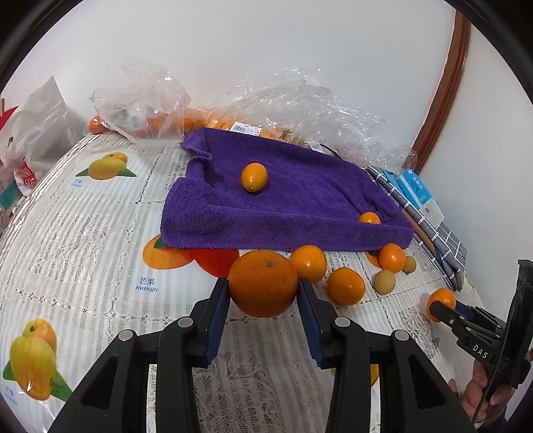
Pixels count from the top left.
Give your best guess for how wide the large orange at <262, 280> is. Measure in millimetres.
38 mm
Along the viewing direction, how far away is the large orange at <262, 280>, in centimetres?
10.5 cm
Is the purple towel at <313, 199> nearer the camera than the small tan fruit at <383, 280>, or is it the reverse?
The small tan fruit
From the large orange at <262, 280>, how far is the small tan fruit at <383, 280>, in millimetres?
155 mm
